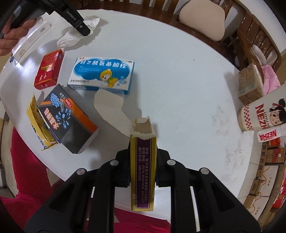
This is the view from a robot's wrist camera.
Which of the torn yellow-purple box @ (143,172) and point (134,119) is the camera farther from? point (134,119)
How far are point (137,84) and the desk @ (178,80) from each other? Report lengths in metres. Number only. 0.084
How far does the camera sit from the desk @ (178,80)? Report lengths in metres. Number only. 0.205
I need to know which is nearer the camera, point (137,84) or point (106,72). point (106,72)
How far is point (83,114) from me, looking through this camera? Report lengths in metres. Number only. 0.120
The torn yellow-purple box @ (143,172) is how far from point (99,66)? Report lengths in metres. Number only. 0.171
